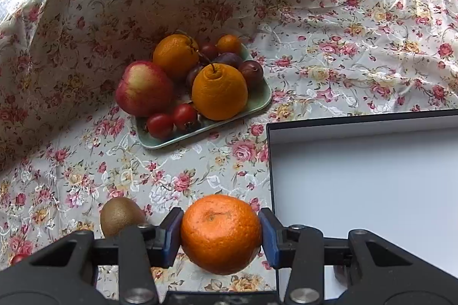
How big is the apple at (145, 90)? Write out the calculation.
Actual size ≈ 7.1 cm
Edge pixels: (131, 115), (159, 67)
Size in pixels = sqrt((159 - 131)^2 + (115 - 67)^2) = 56 px
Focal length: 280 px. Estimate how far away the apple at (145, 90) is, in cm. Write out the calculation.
Distance = focal length * actual size / size in pixels = 280 * 7.1 / 56 = 35.5 cm
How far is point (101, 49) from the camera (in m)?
0.364
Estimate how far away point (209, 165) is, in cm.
33.1
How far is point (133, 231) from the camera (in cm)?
8.9
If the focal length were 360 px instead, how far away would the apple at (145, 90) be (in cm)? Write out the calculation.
Distance = focal length * actual size / size in pixels = 360 * 7.1 / 56 = 45.6 cm
